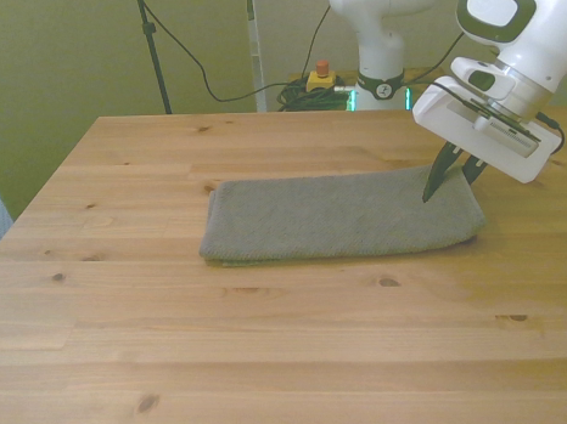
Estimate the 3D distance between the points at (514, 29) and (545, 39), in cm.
3.9
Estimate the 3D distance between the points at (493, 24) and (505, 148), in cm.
16.8
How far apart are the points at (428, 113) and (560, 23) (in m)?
0.188
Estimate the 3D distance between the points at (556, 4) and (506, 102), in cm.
12.9
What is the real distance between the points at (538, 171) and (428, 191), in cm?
15.1
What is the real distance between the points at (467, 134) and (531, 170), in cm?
10.6
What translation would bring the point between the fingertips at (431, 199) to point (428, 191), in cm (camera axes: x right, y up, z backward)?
-0.8, 1.4, 1.7
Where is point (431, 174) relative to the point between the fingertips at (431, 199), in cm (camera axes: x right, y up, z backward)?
-0.4, 3.9, 1.6
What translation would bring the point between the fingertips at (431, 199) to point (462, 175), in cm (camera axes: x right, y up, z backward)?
3.8, 3.8, 2.8
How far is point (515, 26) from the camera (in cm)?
60.0
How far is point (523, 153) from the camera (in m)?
0.659
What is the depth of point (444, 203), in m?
0.702
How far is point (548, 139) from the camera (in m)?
0.649
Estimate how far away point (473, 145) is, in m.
0.658
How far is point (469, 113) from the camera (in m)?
0.645
